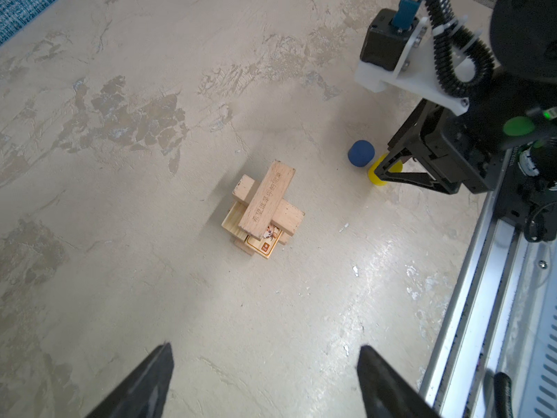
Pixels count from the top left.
Operator: Where along the depth axis is the surface at (139, 281), counting from the camera? Roughly is fine.
Robot: 26 cm
Operator: Can you tell how far the surface at (356, 109) is from the camera? Roughly is fine.
Robot: 35 cm
Operator: what is distance of the surface at (481, 272) to the camera
Roughly is fine.
Robot: 31 cm
Operator: depth from camera for the surface at (130, 111)
Roughly is fine.
Robot: 31 cm
Operator: Give an estimate of the distance between the surface at (356, 109) and the surface at (130, 111). Roughly is fine.
Robot: 32 cm
